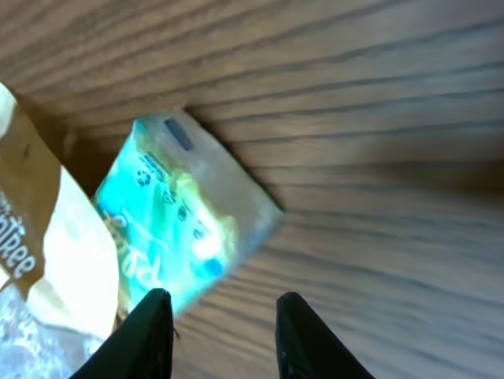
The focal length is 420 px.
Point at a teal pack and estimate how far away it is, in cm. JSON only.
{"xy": [187, 210], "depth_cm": 12.0}
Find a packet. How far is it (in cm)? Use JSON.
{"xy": [40, 252], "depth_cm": 16.0}
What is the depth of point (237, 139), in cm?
13.9
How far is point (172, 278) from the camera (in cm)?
12.8
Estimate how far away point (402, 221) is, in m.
0.115
